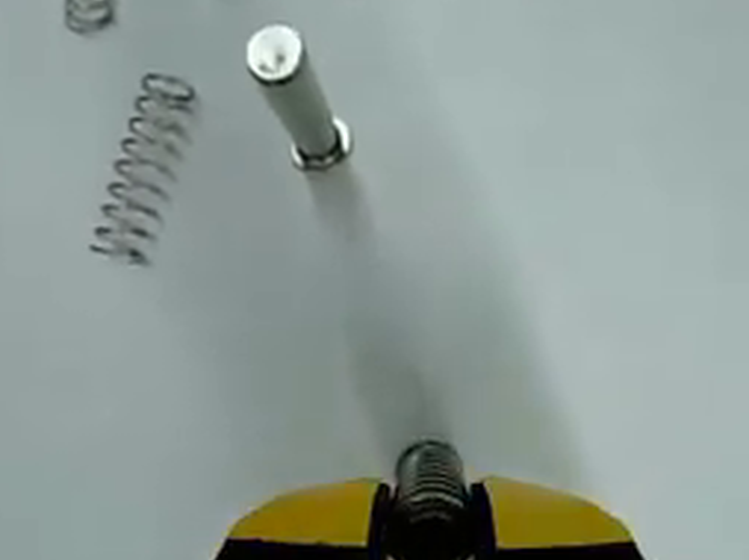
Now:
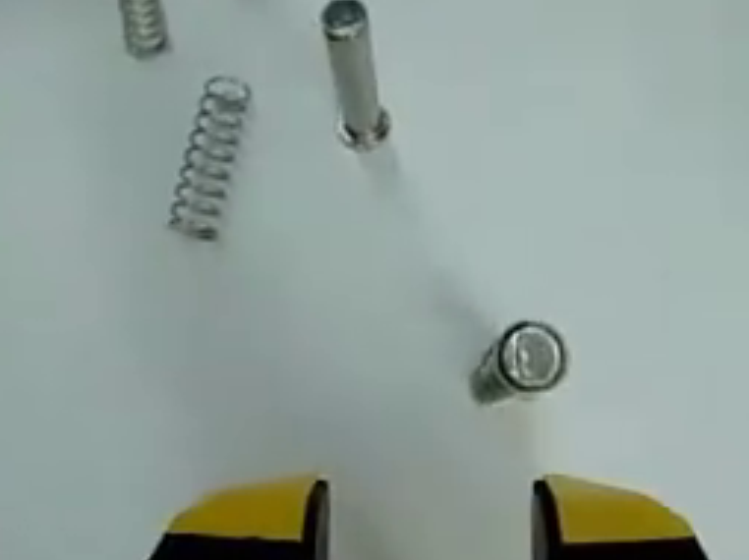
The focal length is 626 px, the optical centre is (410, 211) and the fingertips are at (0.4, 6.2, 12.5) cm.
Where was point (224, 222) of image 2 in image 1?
[154, 243]
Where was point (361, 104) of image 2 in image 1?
[312, 126]
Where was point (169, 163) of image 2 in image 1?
[100, 171]
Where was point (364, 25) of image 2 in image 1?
[302, 60]
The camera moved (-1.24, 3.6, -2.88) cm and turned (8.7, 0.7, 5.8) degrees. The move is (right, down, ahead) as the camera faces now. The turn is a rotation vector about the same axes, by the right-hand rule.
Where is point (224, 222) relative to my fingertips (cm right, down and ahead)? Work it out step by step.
Same point in image 1: (154, 243)
Lens distortion: significant, but it mostly cancels in the depth
Corrected for the turn = (154, 243) rotated by (-8.7, -0.7, -5.8) degrees = (149, 367)
Disparity in y = 367 − 222 = 145 px
Pixels from centre = 367 − 211 = 156 px
Depth = (focal length × move down − pixels from centre × move ahead) / disparity = (626 × 3.6 − 156 × (-2.88)) / 145 = (2253.6 − (-449.28)) / 145 = 2702.88 / 145 = 18.6 cm
Right of the camera ≈ -5.7 cm
Down from the camera ≈ 0.3 cm
Offset = (right, down, depth) − fingertips = (-5.7, 0.3, 18.6) − (0.4, 6.2, 12.5) = (-6.1, -5.9, 6.1) cm
Between the fingers? no
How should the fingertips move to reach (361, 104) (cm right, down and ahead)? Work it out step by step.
Same point in image 1: (312, 126)
Lens distortion: small
Corrected for the turn = (312, 126) rotated by (-8.7, -0.7, -5.8) degrees = (302, 232)
Disparity in y = 232 − 104 = 128 px
Pixels from centre = 232 − 211 = 21 px
Depth = (focal length × move down − pixels from centre × move ahead) / disparity = (626 × 3.6 − 21 × (-2.88)) / 128 = (2253.6 − (-60.48)) / 128 = 2314.08 / 128 = 18.1 cm
Right of the camera = (x − centre x) × depth / focal length = (361 − 410) × 18.1 / 626 = -1.4 cm
Down from the camera = (y − centre y) × depth / focal length = (104 − 211) × 18.1 / 626 = -3.1 cm
Offset = (right, down, depth) − fingertips = (-1.4, -3.1, 18.1) − (0.4, 6.2, 12.5) = (-1.8, -9.3, 5.6) cm
Between the fingers? no
